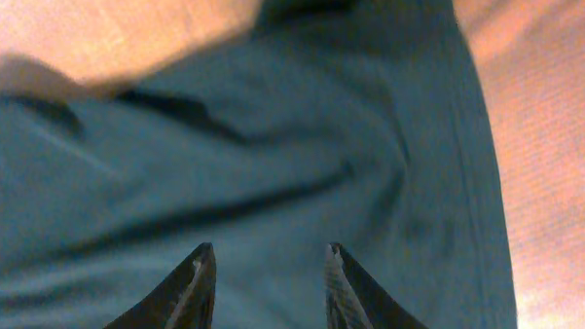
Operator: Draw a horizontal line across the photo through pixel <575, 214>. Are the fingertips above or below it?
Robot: below
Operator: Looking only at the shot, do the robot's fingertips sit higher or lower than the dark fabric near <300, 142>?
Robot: lower
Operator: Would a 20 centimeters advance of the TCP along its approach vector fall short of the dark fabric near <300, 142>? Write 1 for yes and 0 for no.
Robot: 0
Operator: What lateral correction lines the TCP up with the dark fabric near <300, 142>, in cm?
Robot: right 1.9 centimeters
